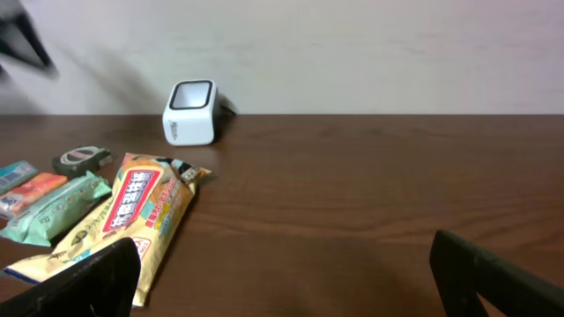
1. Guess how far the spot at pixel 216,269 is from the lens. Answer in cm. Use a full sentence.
From the lens, the spot at pixel 216,269 is about 28.9 cm away.
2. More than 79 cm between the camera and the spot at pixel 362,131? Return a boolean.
False
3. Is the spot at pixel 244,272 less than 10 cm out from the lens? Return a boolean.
False
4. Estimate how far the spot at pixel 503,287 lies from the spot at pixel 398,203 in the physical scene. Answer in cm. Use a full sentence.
The distance separating the spot at pixel 398,203 and the spot at pixel 503,287 is roughly 31.0 cm.
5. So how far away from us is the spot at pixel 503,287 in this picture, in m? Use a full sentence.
Seen from the camera, the spot at pixel 503,287 lies at a depth of 0.064 m.
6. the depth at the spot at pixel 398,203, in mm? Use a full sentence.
The z-distance from the camera to the spot at pixel 398,203 is 356 mm.
